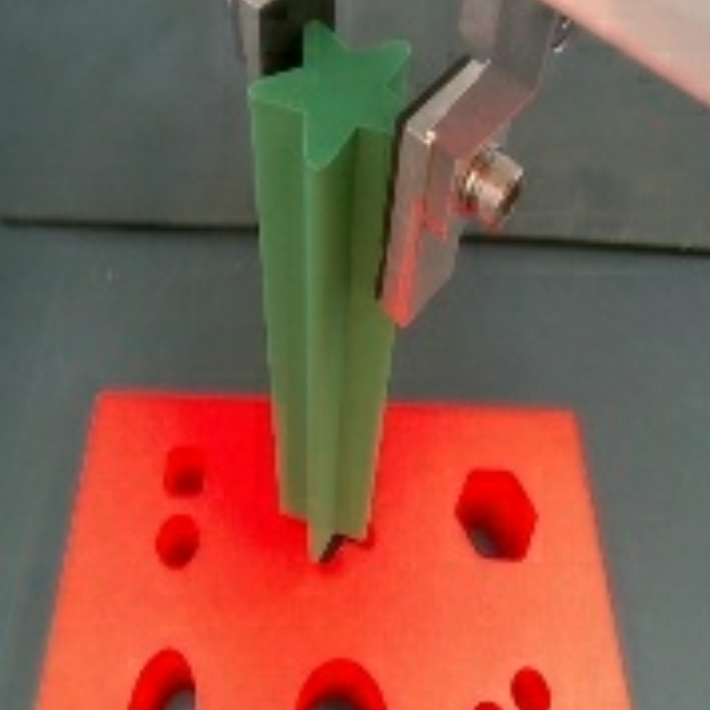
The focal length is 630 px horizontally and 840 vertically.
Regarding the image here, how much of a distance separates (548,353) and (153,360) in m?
0.238

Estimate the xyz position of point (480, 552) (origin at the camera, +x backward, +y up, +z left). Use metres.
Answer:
(-0.319, -0.074, -0.062)

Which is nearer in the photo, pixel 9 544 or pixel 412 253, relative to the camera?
pixel 412 253

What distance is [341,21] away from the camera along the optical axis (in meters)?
0.387

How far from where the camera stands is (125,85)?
38.5 centimetres

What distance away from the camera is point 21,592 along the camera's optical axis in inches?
11.77

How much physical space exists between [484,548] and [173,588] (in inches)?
6.05

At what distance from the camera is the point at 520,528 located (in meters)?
0.300

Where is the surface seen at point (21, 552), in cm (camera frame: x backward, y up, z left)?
(-30.8, -7.6, 17.1)

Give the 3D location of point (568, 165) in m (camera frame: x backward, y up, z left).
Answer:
(-0.410, 0.092, -0.136)

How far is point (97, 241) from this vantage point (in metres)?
0.401

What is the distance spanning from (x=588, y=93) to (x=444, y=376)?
163 mm

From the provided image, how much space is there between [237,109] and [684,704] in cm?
34.3

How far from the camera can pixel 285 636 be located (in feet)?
0.831

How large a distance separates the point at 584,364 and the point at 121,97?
0.314 metres

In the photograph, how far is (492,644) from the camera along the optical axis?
259 mm

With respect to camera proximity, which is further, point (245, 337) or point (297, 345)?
point (245, 337)

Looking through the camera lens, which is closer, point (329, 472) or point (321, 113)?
point (321, 113)

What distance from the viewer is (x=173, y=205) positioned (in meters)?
0.401

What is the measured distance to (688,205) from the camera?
422 mm

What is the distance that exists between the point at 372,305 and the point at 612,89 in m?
0.315

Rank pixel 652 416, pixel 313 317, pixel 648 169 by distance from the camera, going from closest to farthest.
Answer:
1. pixel 313 317
2. pixel 652 416
3. pixel 648 169

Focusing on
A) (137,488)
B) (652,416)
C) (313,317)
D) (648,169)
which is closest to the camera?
(313,317)
